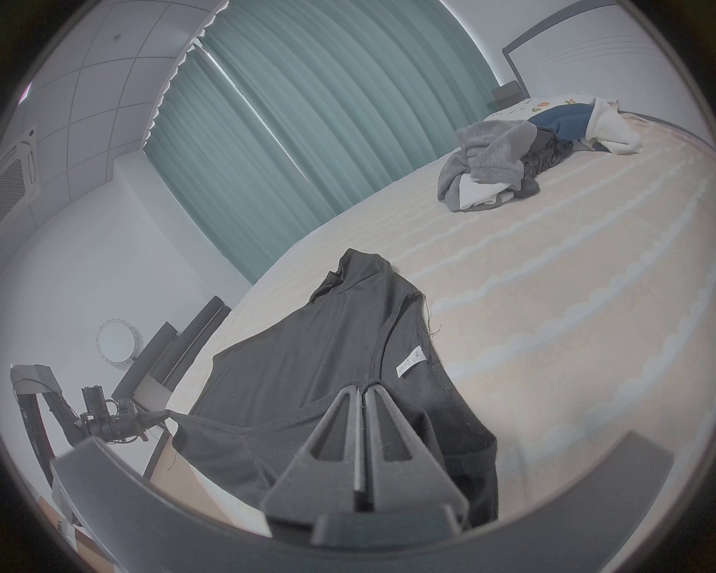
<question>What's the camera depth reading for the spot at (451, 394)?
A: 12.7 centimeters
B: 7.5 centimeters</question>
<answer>A: 12.7 centimeters</answer>
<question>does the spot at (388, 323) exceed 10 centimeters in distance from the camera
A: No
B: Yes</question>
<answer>B: Yes</answer>
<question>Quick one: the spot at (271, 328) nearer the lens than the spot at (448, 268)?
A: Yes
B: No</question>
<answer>B: No</answer>
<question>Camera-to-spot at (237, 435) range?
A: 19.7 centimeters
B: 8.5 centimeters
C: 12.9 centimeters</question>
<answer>A: 19.7 centimeters</answer>
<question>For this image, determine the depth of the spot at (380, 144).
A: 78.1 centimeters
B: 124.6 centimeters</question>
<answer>B: 124.6 centimeters</answer>
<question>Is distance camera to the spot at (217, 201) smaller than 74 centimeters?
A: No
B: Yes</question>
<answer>A: No</answer>
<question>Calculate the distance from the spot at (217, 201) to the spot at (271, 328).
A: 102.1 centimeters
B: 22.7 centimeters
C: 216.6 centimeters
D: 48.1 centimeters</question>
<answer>C: 216.6 centimeters</answer>
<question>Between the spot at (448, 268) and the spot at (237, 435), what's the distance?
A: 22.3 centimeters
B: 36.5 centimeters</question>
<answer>B: 36.5 centimeters</answer>
